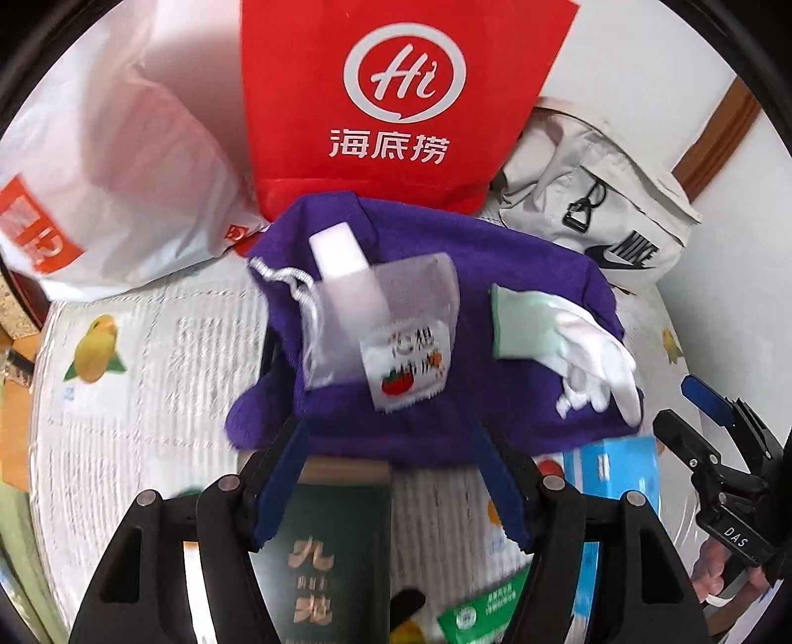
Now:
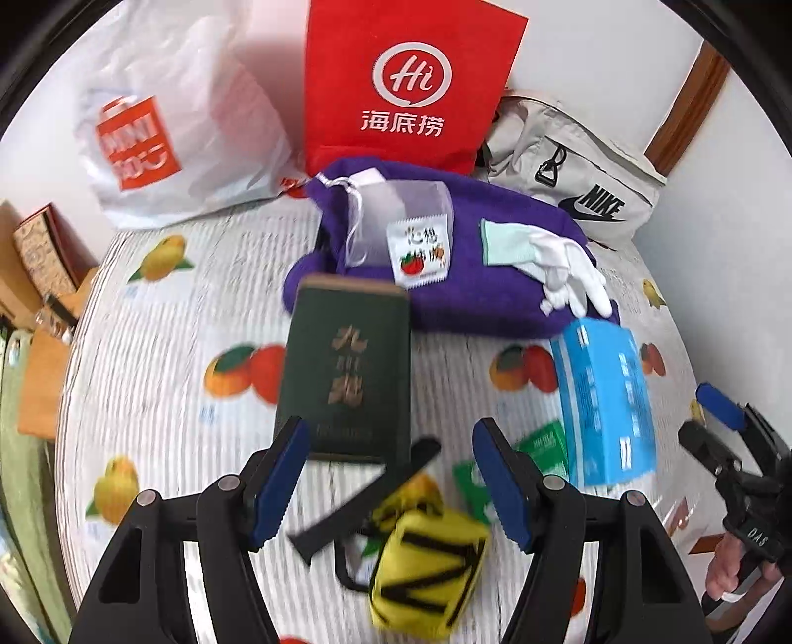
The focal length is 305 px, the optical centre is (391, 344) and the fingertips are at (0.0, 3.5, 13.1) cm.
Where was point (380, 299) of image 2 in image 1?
[347, 493]
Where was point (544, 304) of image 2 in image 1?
[562, 403]
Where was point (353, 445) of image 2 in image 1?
out of view
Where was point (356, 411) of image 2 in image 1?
[326, 627]
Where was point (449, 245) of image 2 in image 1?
[449, 346]
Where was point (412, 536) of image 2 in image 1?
out of view
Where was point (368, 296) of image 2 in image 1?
[332, 488]
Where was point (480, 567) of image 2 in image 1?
out of view
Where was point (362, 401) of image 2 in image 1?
[332, 619]
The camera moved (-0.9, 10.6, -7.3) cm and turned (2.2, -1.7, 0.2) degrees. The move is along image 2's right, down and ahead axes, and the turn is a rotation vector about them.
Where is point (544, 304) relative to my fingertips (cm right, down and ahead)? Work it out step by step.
Match in image 1: (562, 403)
Lens distortion: too large to triangulate
Depth ≈ 30.4 cm
Right of the camera ≈ 16.9 cm
Down from the camera ≈ -4.4 cm
From the fingertips = (right, down, depth) - fingertips = (16.9, -4.4, 30.4) - (0.0, 3.5, 13.1) = (16.9, -7.9, 17.3) cm
Between the fingers? no
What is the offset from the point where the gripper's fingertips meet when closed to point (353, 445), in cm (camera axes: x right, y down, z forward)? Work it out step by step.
Match in image 1: out of view, so can't triangulate
Depth ≈ 15.8 cm
Right of the camera ≈ -2.1 cm
Down from the camera ≈ 5.5 cm
From the fingertips = (right, down, depth) - fingertips = (-2.1, 5.5, 15.8) - (0.0, 3.5, 13.1) = (-2.1, 2.0, 2.7) cm
Between the fingers? no
